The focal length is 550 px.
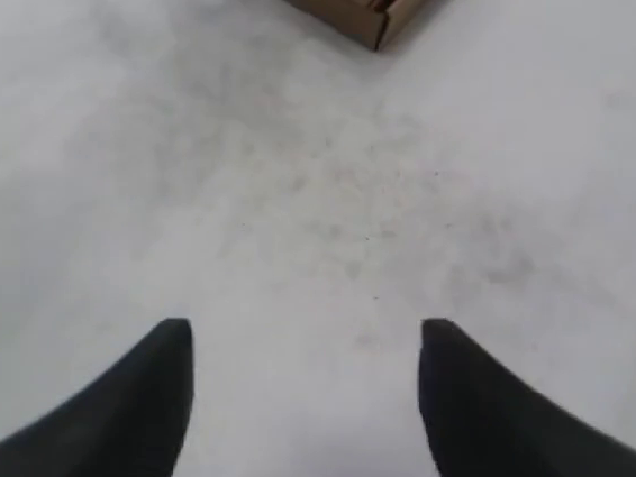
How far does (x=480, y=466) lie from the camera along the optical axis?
3.51 inches

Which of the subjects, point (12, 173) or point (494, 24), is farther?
point (494, 24)

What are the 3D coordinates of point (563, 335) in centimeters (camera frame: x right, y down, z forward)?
(14.2, 5.6, 32.7)

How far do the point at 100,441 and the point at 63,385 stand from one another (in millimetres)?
260

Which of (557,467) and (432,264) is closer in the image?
(557,467)

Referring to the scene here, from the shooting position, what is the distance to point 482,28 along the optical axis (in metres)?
0.410

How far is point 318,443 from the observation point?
0.298 meters

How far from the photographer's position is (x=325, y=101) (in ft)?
1.245

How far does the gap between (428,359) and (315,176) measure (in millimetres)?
252

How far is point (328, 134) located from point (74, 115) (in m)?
0.171

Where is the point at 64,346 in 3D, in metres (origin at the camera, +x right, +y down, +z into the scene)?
(-0.141, 0.060, 0.310)

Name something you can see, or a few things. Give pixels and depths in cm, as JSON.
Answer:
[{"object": "box", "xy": [347, 8], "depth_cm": 37.2}, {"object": "bare desk", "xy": [319, 210], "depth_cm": 34.8}]

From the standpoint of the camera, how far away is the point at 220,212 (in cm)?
34.4

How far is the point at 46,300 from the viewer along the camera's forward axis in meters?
0.319

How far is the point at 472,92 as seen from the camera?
38.9cm

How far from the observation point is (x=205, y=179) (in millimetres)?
352

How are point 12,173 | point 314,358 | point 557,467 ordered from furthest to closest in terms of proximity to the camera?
point 12,173, point 314,358, point 557,467

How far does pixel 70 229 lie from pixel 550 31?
367 mm
